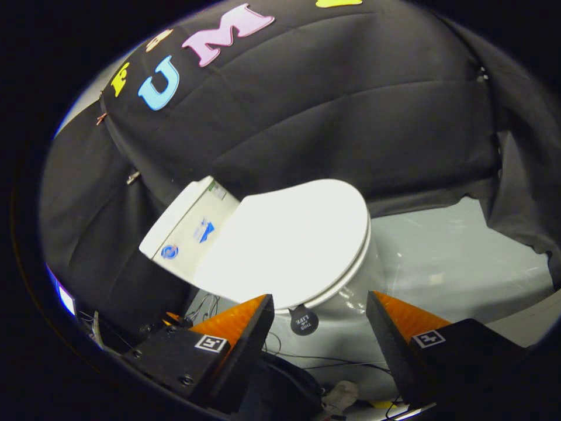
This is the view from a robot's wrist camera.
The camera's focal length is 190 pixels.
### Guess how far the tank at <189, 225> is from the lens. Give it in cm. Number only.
55.7

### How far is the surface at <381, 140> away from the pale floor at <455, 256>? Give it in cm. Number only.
49.1

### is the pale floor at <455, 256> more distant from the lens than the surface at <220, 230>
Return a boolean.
false

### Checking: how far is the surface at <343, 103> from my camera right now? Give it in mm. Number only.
482

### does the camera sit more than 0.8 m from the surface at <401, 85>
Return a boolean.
false

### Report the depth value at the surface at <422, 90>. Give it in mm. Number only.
333

